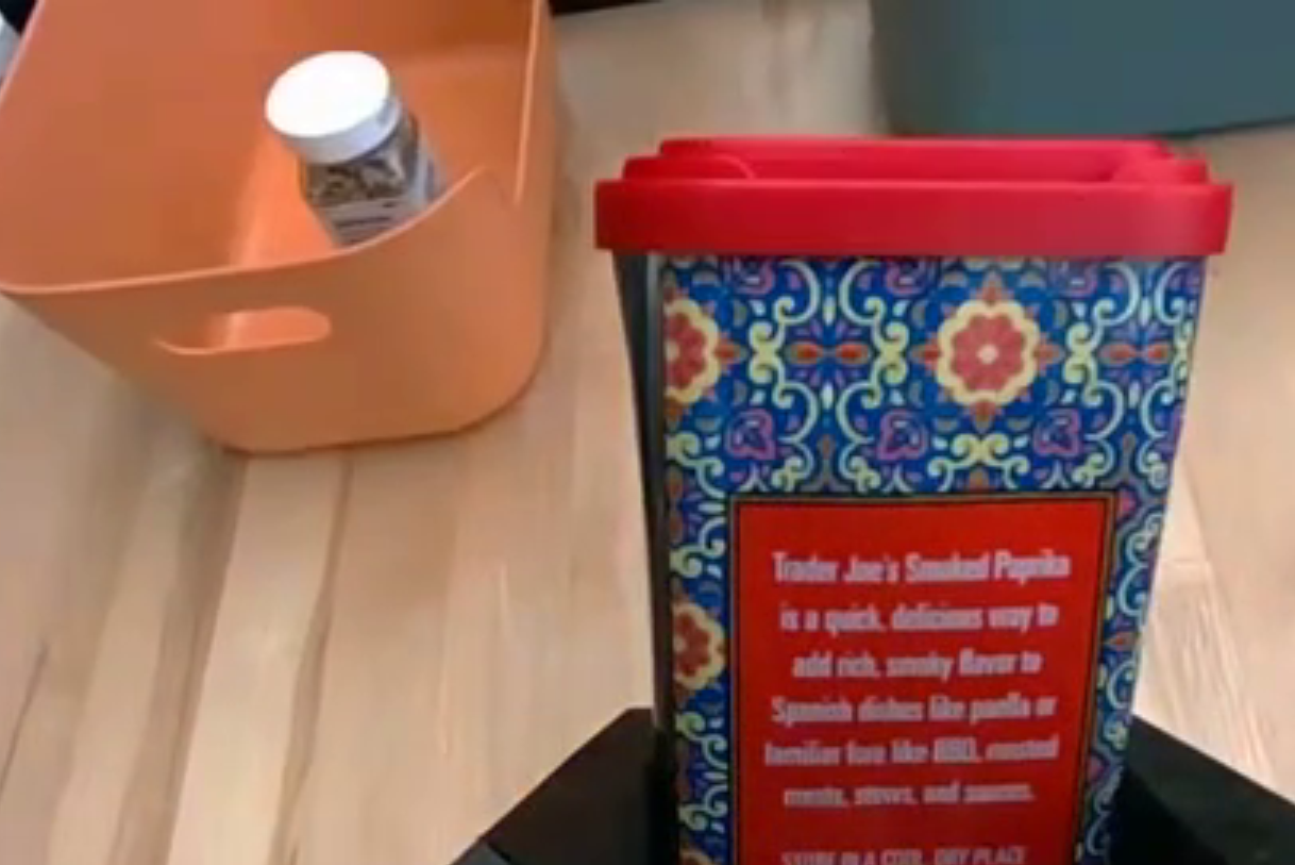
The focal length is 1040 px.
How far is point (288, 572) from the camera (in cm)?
40.5
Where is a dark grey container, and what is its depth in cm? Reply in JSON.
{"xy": [996, 65], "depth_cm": 41.1}
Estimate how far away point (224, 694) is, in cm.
38.3
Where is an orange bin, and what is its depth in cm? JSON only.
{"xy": [132, 218], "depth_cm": 42.2}
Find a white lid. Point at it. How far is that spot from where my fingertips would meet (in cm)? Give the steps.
Where the fingertips would meet: at (869, 755), depth ≈ 10.9 cm
White lid: at (336, 110), depth ≈ 36.4 cm
Ahead = object depth − fingertip depth = 36.4 − 10.9 = 25.5 cm
Right of the fingertips ≈ -16.4 cm
Down from the fingertips ≈ -18.4 cm
Distance = √(ahead² + right² + down²) = √(25.5² + (-16.4)² + (-18.4)²) = 35.5 cm
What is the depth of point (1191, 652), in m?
0.35
